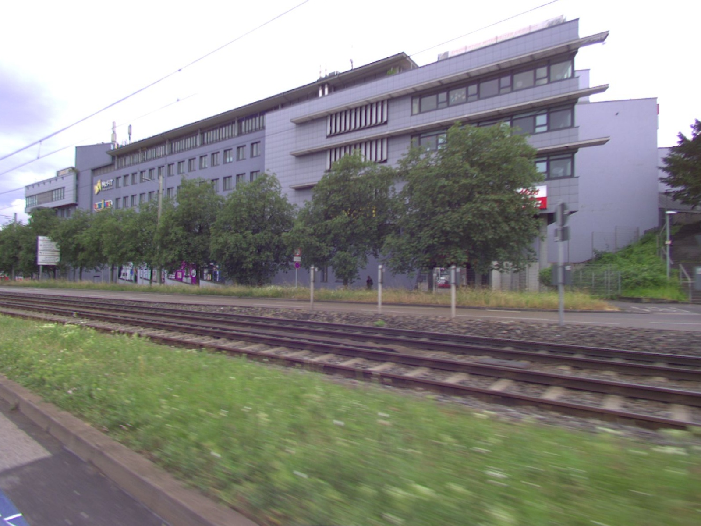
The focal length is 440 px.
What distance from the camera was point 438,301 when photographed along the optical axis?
23.3 meters

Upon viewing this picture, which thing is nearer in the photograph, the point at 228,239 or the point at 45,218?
the point at 228,239

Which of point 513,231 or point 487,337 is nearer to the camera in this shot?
point 487,337

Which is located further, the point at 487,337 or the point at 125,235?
the point at 125,235

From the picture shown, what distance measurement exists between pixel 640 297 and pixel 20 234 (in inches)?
3019

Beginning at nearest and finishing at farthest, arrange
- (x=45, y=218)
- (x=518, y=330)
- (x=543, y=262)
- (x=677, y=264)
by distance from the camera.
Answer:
(x=518, y=330)
(x=677, y=264)
(x=543, y=262)
(x=45, y=218)

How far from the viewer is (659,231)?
41.1 meters

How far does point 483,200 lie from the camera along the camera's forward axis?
2475 cm

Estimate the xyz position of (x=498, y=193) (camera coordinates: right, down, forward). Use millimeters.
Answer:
(7798, -3571, 23715)

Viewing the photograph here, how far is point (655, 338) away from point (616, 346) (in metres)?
1.17

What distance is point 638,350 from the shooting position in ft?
28.1

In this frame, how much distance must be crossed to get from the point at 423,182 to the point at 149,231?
2838 cm

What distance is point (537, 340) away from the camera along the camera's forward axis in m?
9.52

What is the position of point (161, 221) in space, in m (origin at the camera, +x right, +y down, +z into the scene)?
(-17.40, -3.71, 39.11)

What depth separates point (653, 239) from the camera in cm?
3774

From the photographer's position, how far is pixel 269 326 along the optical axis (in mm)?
11959

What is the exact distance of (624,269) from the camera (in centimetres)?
2934

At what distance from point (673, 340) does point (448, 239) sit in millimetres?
15635

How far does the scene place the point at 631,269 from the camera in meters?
28.0

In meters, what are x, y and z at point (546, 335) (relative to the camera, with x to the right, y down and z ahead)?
(4.41, 1.59, 10.16)

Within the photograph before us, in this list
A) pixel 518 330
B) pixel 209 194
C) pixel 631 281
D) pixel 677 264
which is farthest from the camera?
pixel 209 194

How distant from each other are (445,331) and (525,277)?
912 inches

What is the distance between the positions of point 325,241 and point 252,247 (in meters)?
6.95
